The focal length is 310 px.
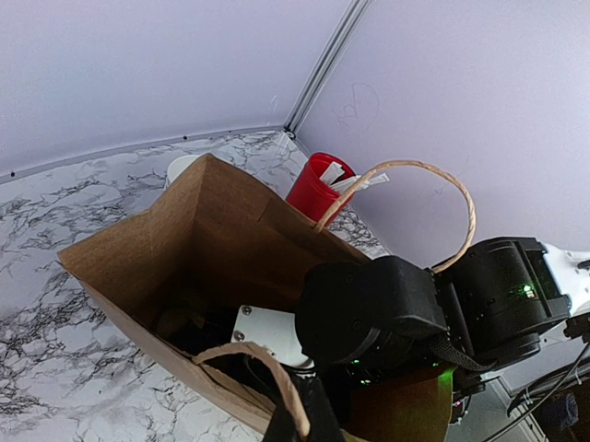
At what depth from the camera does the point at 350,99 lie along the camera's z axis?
0.771 meters

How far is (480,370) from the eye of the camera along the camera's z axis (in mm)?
155

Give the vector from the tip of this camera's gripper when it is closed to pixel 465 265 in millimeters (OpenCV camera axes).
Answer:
(109, -27, 94)

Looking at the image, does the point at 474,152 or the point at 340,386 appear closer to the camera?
the point at 340,386

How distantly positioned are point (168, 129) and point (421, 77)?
59.4cm

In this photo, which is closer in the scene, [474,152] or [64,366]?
[64,366]

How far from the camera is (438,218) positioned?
692mm

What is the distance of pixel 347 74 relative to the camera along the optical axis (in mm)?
753

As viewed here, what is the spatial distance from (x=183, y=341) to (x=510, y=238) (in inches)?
15.27

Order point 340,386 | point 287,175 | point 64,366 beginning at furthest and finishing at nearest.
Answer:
point 287,175 > point 64,366 > point 340,386

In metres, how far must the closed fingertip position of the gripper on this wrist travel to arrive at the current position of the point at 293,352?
0.135

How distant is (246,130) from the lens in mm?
802

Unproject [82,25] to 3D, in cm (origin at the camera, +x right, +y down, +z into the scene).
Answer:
(-35.1, -32.5, 34.2)

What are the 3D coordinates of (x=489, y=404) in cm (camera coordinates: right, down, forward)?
(45.5, 42.7, 56.9)

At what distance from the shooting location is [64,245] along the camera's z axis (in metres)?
0.407

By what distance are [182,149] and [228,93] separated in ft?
0.572

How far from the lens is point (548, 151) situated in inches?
18.43

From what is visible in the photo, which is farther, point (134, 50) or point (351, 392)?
point (134, 50)

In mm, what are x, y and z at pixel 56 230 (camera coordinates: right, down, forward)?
(-409, 6, 412)

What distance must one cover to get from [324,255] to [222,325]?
3.85 inches

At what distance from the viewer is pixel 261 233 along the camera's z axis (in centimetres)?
25.2

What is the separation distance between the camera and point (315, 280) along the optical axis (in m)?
0.173

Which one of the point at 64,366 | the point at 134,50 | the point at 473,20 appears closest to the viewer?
the point at 64,366

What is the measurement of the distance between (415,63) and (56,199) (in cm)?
79.6

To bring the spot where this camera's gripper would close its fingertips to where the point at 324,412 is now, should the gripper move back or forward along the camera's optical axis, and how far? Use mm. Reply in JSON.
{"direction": "back", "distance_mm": 24}

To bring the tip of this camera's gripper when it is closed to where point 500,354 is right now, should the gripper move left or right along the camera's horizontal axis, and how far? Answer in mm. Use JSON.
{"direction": "right", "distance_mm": 120}

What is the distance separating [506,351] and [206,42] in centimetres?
66.5
